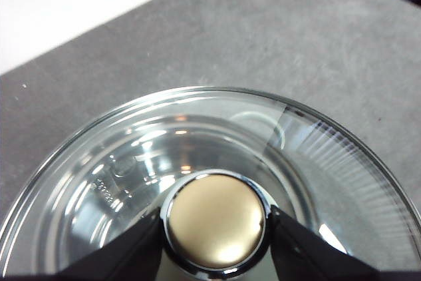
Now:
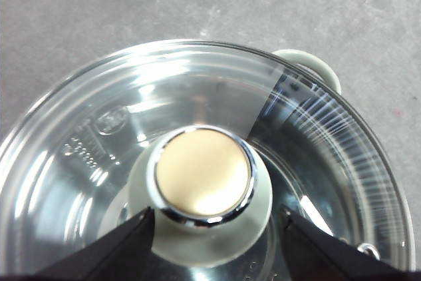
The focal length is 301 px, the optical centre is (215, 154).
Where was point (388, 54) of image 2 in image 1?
[342, 105]
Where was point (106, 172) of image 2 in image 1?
[122, 203]
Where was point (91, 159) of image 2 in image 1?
[109, 195]
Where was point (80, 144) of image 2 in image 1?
[102, 184]
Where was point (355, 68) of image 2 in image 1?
hidden
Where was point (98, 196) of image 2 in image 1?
[113, 221]
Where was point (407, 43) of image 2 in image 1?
[358, 95]
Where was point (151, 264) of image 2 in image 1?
on the gripper
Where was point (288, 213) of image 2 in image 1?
on the gripper
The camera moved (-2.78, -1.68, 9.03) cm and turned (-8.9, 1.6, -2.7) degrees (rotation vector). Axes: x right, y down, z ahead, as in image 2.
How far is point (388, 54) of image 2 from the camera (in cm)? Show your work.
Match in image 1: (342, 105)
Lens distortion: small
Corrected for the turn = (342, 105) rotated by (8.9, -1.6, 2.7) degrees = (340, 62)
Shift in x = 340 - 388 = -48 px
Pixels from centre = 340 - 215 = 125 px
Depth = (focal length * move right - pixels from centre * move ahead) / shift = (301 * (-2.78) - 125 * 9.03) / (-48) = (-836.78 - 1128.75) / (-48) = -1965.53 / (-48) = 40.9 cm
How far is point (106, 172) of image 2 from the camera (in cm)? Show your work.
Match in image 1: (122, 203)
Lens distortion: small
Corrected for the turn = (122, 203) rotated by (8.9, -1.6, 2.7) degrees = (113, 151)
Shift in y = 151 - 172 = -21 px
Pixels from centre = 151 - 154 = -3 px
Depth = (focal length * move down - pixels from centre * move ahead) / shift = (301 * (-1.68) - (-3) * 9.03) / (-21) = (-505.68 - (-27.09)) / (-21) = -478.59 / (-21) = 22.8 cm
